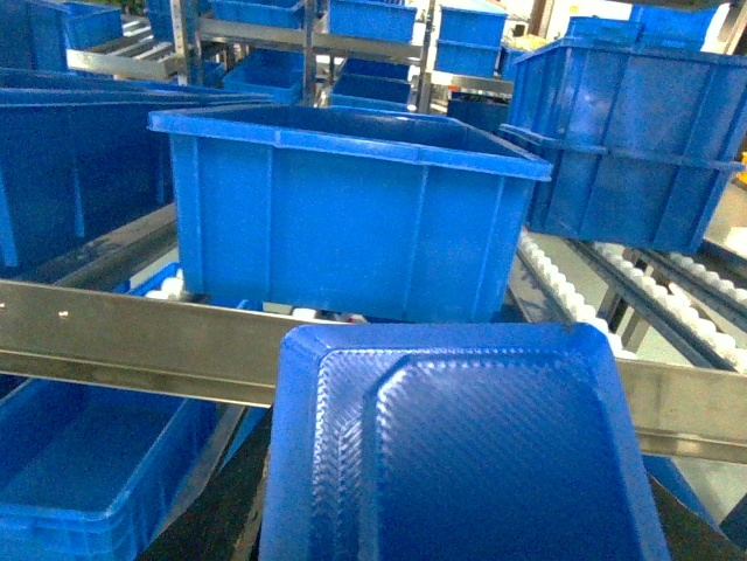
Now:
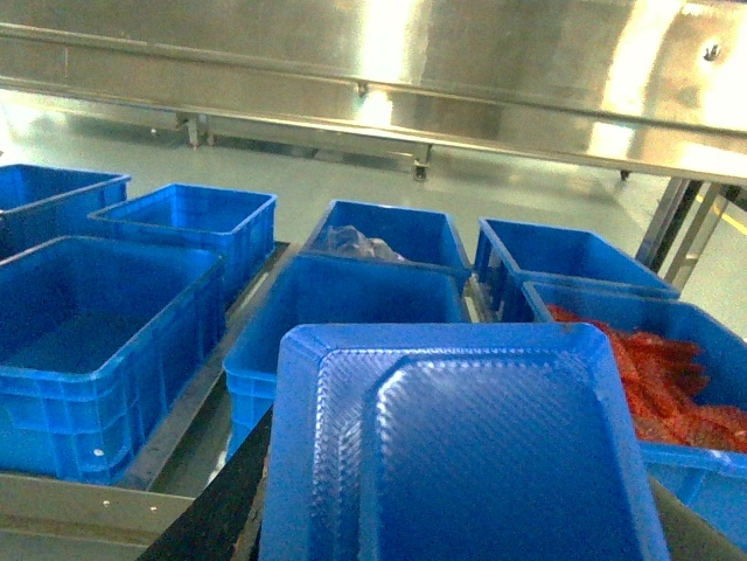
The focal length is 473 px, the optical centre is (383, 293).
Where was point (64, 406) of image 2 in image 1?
[84, 536]
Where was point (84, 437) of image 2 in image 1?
[99, 555]
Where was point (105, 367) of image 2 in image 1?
[115, 504]
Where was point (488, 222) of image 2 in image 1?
hidden
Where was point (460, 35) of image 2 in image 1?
hidden
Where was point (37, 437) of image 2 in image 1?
[61, 558]
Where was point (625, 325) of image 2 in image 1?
hidden
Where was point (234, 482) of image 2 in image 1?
on the gripper
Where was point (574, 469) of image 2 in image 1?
on the gripper
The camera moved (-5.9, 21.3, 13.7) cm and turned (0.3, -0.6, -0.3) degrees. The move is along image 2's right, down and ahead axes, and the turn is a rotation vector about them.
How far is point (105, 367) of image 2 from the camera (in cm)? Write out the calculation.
Match in image 1: (115, 504)
Lens distortion: small
Without the rotation = (115, 504) rotated by (-0.3, 0.6, 0.3) degrees = (120, 504)
Parallax in y = 504 - 367 = 137 px
Pixels from centre = 504 - 293 = 211 px
Depth = (focal length * move down - pixels from centre * move ahead) / parallax = (473 * 21.3 - 211 * 13.7) / 137 = (10074.9 - 2890.7) / 137 = 7184.2 / 137 = 52.4 cm
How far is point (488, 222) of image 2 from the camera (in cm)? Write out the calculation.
Match in image 1: hidden, so can't triangulate
Depth ≈ 136.7 cm
